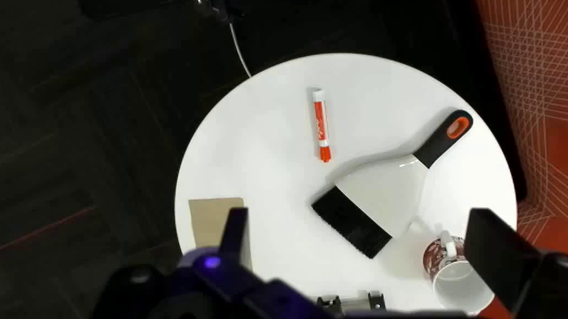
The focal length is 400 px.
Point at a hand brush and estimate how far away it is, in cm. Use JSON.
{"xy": [368, 206], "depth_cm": 68.0}
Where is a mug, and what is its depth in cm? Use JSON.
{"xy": [464, 292], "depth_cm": 67.7}
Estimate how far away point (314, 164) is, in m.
0.70
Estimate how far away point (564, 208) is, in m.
0.98
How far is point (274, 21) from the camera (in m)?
1.32
